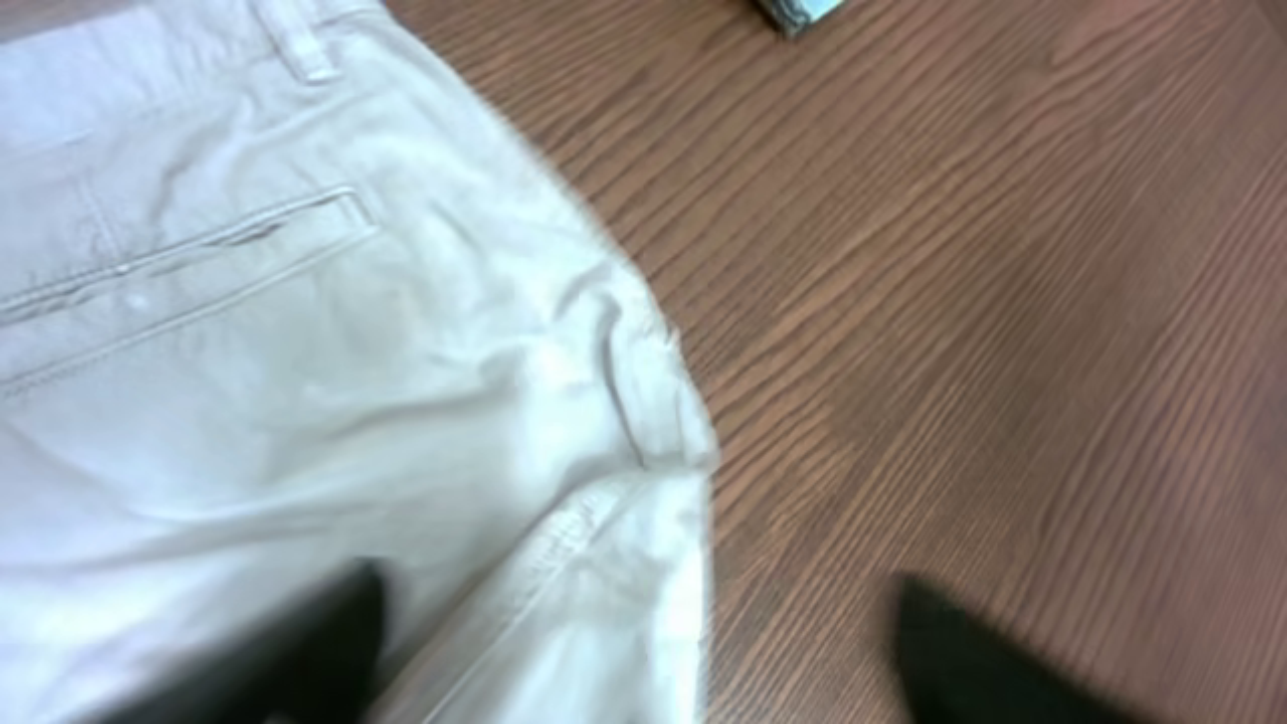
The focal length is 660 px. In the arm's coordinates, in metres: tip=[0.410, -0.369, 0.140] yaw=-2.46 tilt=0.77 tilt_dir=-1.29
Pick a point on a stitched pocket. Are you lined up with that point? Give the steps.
Stitched pocket: at (87, 314)
Spot straight below the gripper: (495, 552)
Error right in the image ≈ -0.128 m
Error up in the image ≈ 0.071 m
Image right, in the arm's axes = (cos(yaw), sin(yaw)) = (cos(-2.46), sin(-2.46)) = (-0.777, -0.630)
Image up, in the arm's axes = (-sin(yaw), cos(yaw)) = (0.630, -0.777)
Move = error right * image right + error up * image up = -0.128 * (-0.777, -0.630) + 0.071 * (0.630, -0.777) = (0.144, 0.025) m
Goal = tip + move = (0.410, -0.369) + (0.144, 0.025) = (0.554, -0.344) m
Length of the move = sqrt(0.144^2 + 0.025^2) = 0.146 m
Lined up (within 0.02 m)? 0.146 >= 0.02, so no
